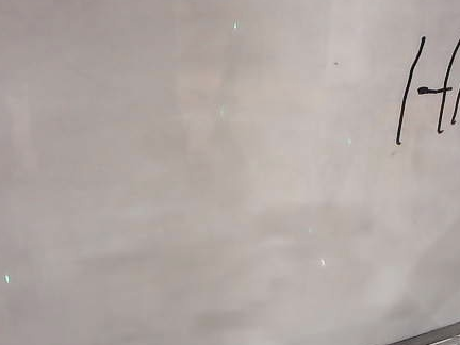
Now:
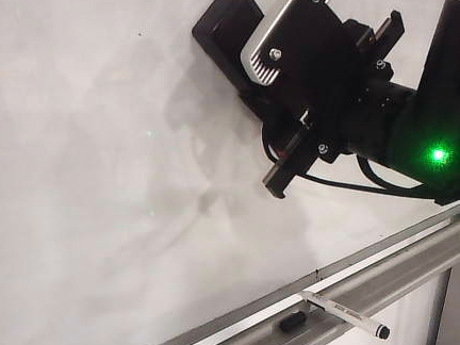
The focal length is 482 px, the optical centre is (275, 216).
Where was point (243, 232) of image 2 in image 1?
[403, 265]
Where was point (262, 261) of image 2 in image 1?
[418, 298]
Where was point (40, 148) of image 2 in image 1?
[230, 165]
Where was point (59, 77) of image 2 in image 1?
[255, 98]
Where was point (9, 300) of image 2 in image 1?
[181, 304]
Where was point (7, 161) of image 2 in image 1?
[201, 175]
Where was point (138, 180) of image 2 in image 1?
[310, 202]
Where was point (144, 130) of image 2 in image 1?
[323, 153]
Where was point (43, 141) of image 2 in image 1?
[233, 158]
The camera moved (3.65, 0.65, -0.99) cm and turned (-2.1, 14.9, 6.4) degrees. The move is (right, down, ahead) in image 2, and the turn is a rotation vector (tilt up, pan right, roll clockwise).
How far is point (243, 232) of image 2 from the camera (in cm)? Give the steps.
Match in image 1: (403, 265)
Lens distortion: small
Without the rotation = (403, 265) rotated by (2.1, -14.9, -6.4) degrees = (278, 239)
Shift in x = 278 − 243 = 35 px
Pixels from centre = 278 − 275 = 3 px
Depth = (focal length × move right − pixels from centre × move ahead) ÷ shift = (482 × 3.65 − 3 × (-0.99)) ÷ 35 = (1759.3 − (-2.97)) ÷ 35 = 1762.27 ÷ 35 = 50.4 cm
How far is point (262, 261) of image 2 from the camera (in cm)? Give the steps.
Match in image 1: (418, 298)
Lens distortion: small
Without the rotation = (418, 298) rotated by (2.1, -14.9, -6.4) degrees = (295, 268)
Shift in x = 295 − 262 = 33 px
Pixels from centre = 295 − 275 = 20 px
Depth = (focal length × move right − pixels from centre × move ahead) ÷ shift = (482 × 3.65 − 20 × (-0.99)) ÷ 33 = (1759.3 − (-19.8)) ÷ 33 = 1779.1 ÷ 33 = 53.9 cm
